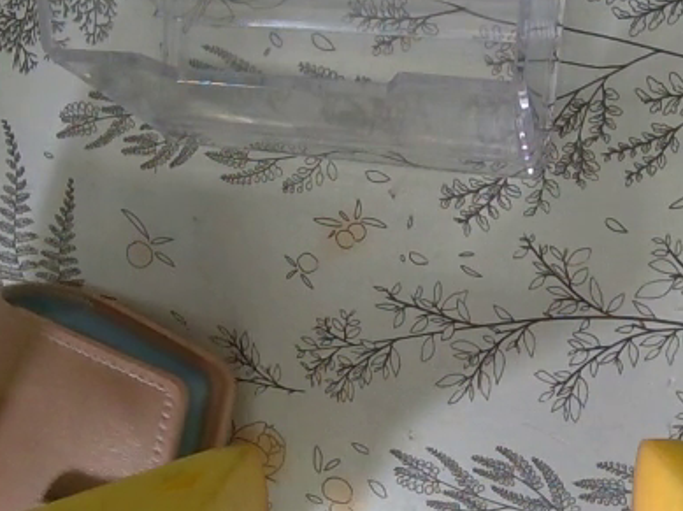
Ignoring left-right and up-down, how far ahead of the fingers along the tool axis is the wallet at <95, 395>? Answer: 6.8 centimeters.
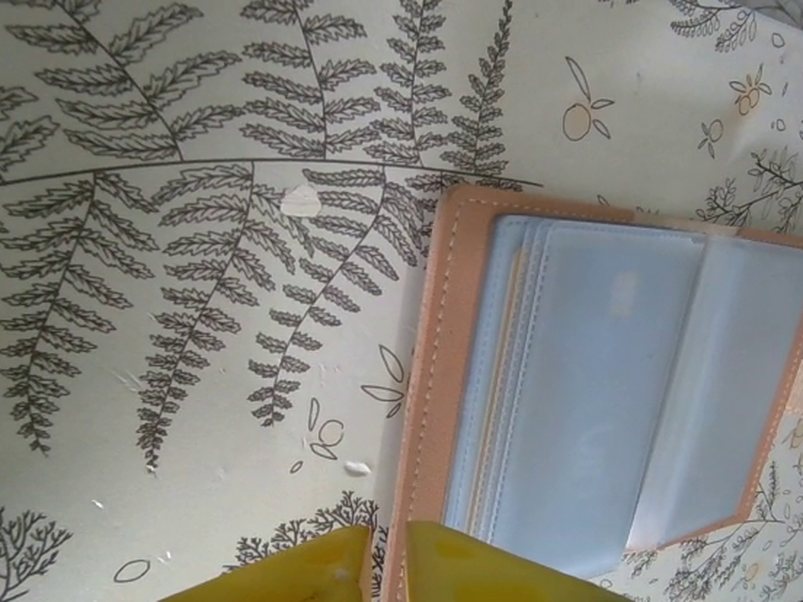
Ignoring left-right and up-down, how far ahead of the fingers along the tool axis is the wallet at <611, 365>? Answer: 5.2 centimeters.
